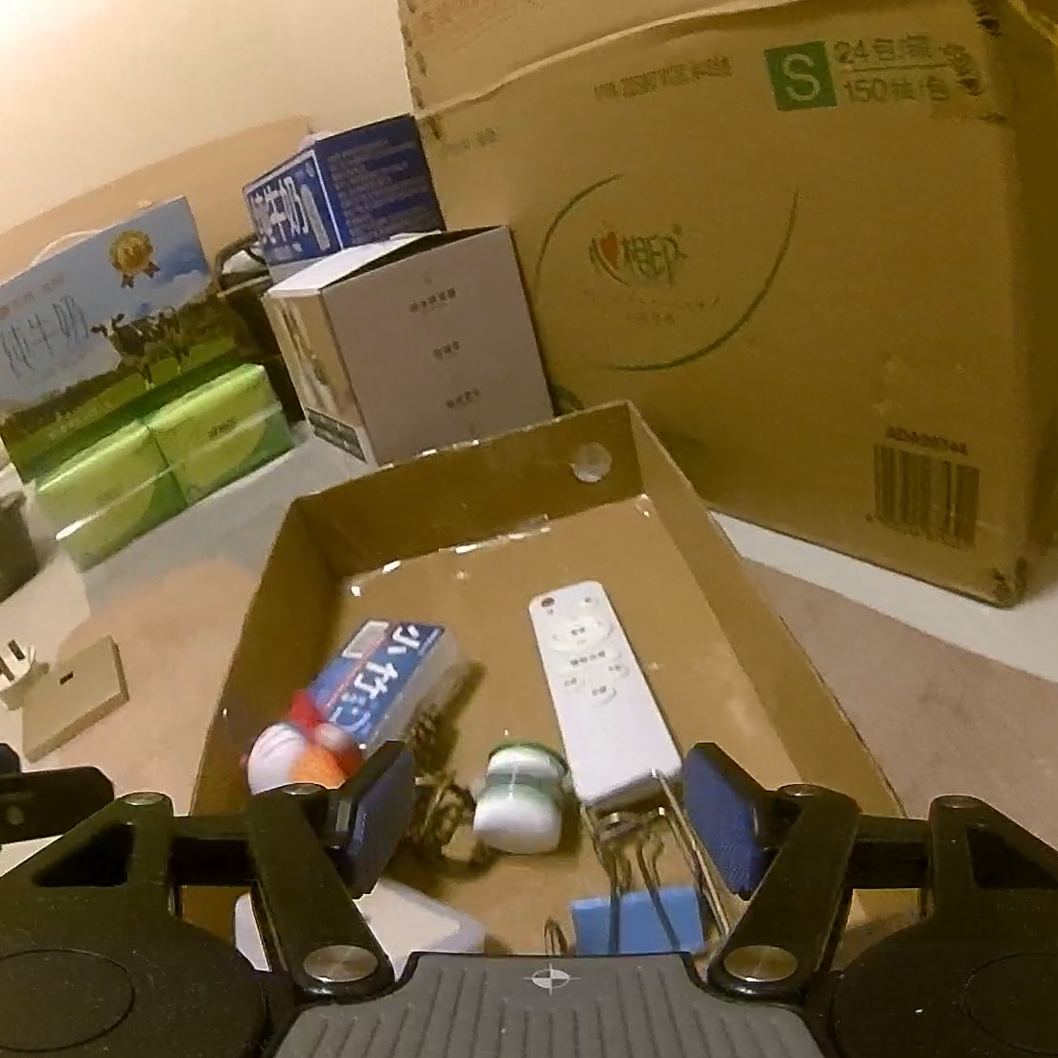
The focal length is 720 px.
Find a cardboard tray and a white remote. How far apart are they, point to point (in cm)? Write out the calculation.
Cardboard tray: pixel (452, 539), depth ≈ 43.7 cm
White remote: pixel (617, 742), depth ≈ 26.1 cm
Gap across the image ≈ 12.0 cm
Depth gap = 43.7 − 26.1 = 17.6 cm
Total distance = √(gap across the image² + depth gap²) = √(12.0² + 17.6²) = 21.3 cm
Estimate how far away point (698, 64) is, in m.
0.247
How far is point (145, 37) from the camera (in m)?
1.216
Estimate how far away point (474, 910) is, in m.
0.236
